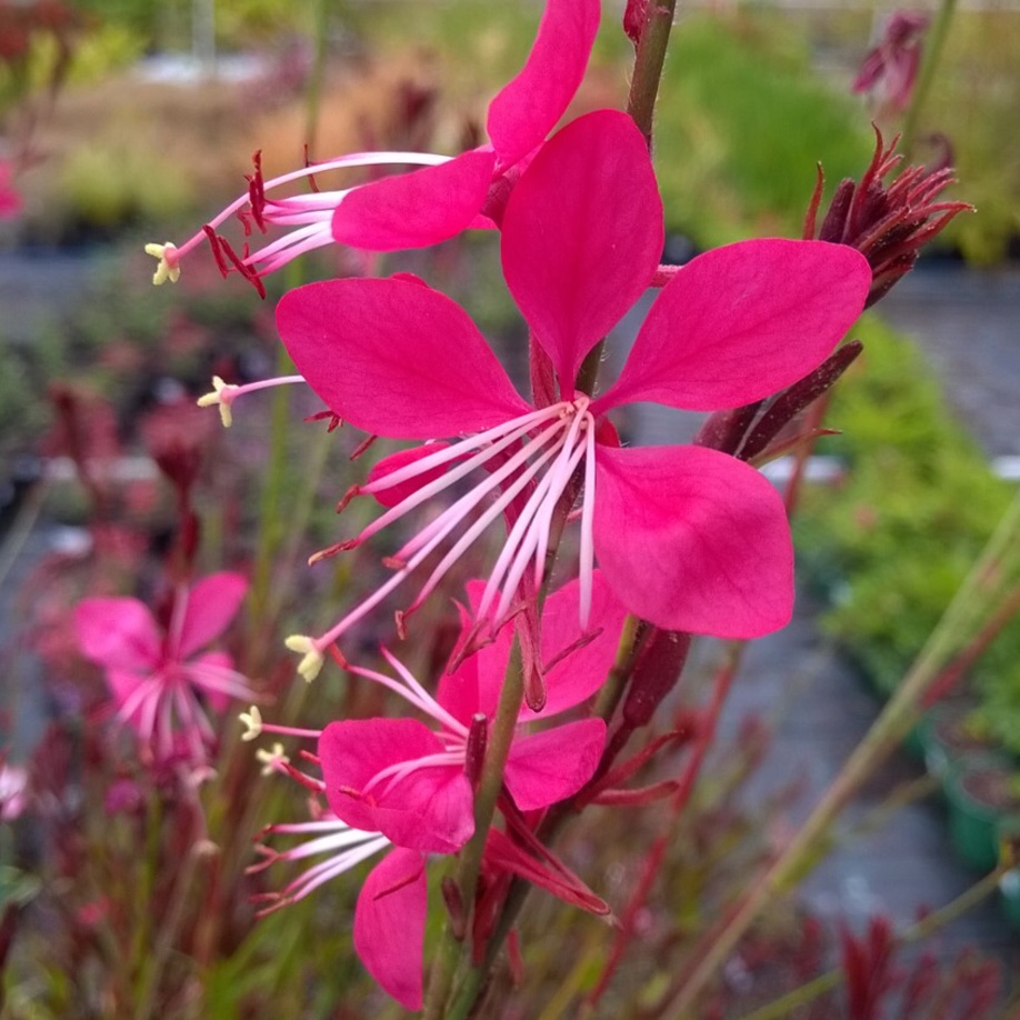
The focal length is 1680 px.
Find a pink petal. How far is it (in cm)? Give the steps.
Location: (582, 235)
Endpoints: (560, 386), (607, 110)
Apparent size = √((607 - 560)² + (386 - 110)²) = 280 px
Actual size ≈ 1.6 cm
Distance from the camera = focal length × actual size / apparent size = 1680 × 1.6 / 280 = 9.6 cm
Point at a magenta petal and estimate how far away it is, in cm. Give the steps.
Location: (743, 325)
Endpoints: (597, 402), (866, 260)
Apparent size = √((866 - 597)² + (402 - 260)²) = 304 px
Actual size ≈ 1.7 cm
Distance from the camera = focal length × actual size / apparent size = 1680 × 1.7 / 304 = 9.4 cm
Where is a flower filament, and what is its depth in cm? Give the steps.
Location: (511, 490)
Endpoints: (291, 646), (593, 437)
Apparent size = √((593 - 291)² + (646 - 437)²) = 367 px
Actual size ≈ 2.2 cm
Distance from the camera = focal length × actual size / apparent size = 1680 × 2.2 / 367 = 10.1 cm
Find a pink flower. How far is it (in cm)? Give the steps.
Location: (570, 440)
Endpoints: (317, 391), (832, 347)
Apparent size = √((832 - 317)² + (391 - 347)²) = 517 px
Actual size ≈ 3.0 cm
Distance from the camera = focal length × actual size / apparent size = 1680 × 3.0 / 517 = 9.7 cm
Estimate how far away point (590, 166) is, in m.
0.092
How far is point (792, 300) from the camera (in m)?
0.094
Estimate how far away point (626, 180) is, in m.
0.093
